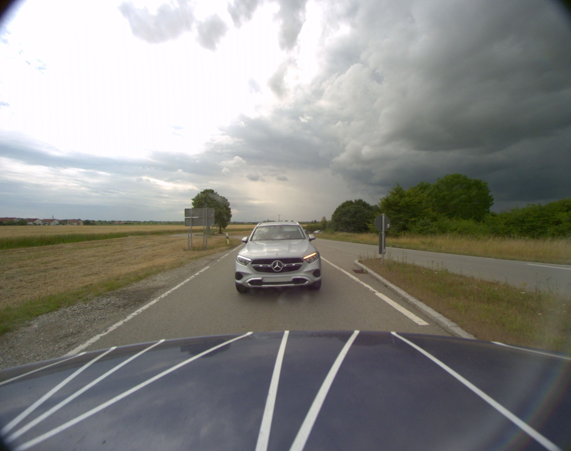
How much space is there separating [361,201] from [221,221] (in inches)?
1294

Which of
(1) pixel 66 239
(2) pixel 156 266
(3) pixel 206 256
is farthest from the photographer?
(1) pixel 66 239

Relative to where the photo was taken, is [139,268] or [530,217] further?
[530,217]

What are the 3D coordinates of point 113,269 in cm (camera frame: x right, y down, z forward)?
(-740, 191, 895)

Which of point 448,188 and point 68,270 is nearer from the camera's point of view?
point 68,270

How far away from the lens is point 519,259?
9905 mm

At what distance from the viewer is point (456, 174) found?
25.9 metres

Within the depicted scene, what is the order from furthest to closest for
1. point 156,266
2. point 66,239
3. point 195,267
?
point 66,239
point 156,266
point 195,267

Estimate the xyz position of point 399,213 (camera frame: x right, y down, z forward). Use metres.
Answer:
(13.53, -1.44, 24.51)

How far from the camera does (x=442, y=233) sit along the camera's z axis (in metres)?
20.6

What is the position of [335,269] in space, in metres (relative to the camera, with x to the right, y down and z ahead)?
(1.82, 1.60, 7.42)

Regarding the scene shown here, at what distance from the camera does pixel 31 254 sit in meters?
13.5

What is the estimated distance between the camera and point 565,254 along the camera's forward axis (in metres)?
9.46

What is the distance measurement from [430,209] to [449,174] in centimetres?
530

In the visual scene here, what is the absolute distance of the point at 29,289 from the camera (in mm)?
5992

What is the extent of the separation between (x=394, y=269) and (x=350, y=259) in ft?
10.3

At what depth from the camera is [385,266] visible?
690cm

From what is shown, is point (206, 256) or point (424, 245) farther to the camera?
point (424, 245)

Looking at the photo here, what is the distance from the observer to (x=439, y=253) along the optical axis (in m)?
11.8

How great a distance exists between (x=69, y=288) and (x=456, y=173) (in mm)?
35555

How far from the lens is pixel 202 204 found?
1412 inches

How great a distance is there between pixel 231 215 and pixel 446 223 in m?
36.5

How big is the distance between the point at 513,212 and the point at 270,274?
25.8 metres
